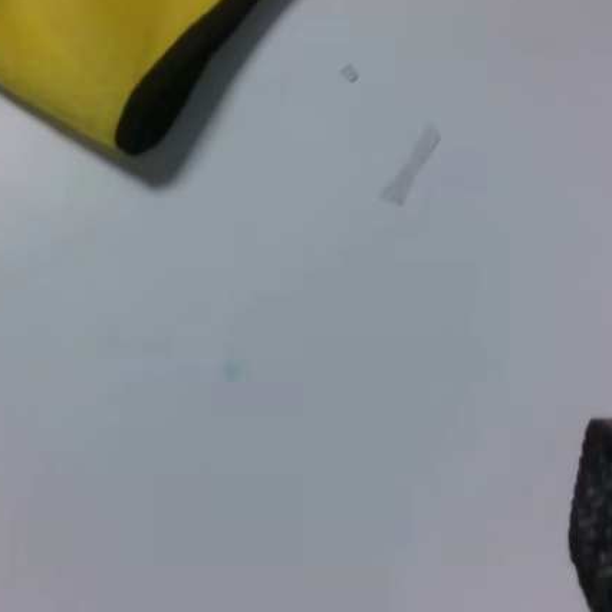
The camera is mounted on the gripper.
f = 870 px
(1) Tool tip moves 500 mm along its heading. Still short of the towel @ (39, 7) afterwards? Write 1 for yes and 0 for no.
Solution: 0
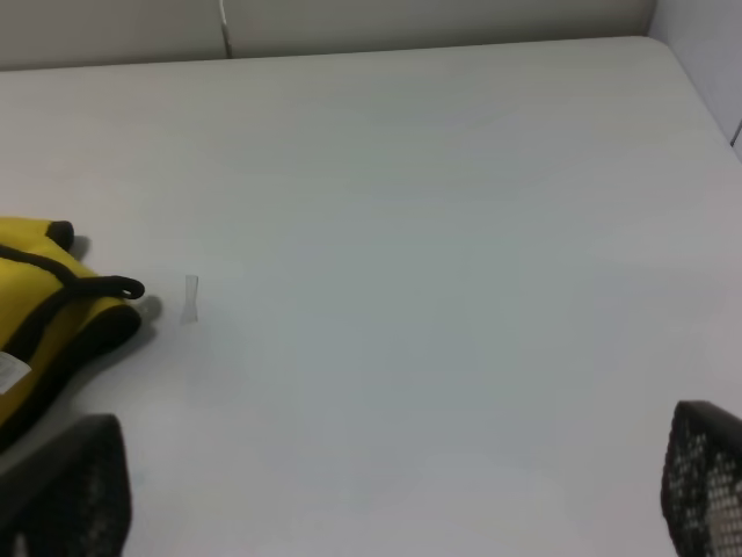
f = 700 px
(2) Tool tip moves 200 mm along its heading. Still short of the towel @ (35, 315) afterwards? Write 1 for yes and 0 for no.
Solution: 1
